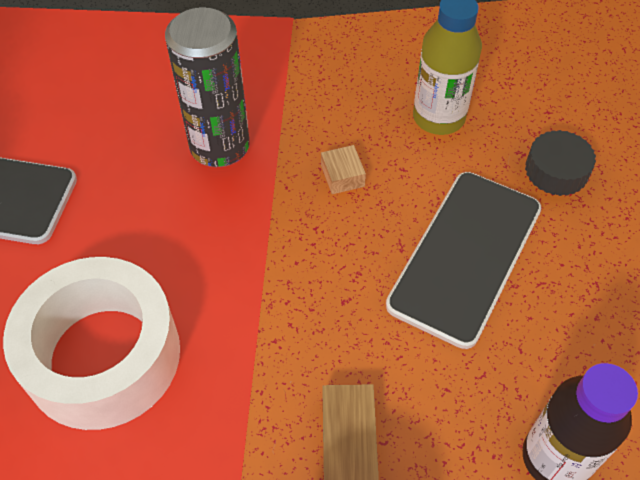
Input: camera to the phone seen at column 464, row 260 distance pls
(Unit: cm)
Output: 61 cm
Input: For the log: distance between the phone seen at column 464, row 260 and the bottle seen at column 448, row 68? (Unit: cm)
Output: 16 cm
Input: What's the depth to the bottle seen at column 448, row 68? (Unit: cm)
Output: 63 cm
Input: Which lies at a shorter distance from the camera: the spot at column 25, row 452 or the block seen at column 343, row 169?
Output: The spot at column 25, row 452
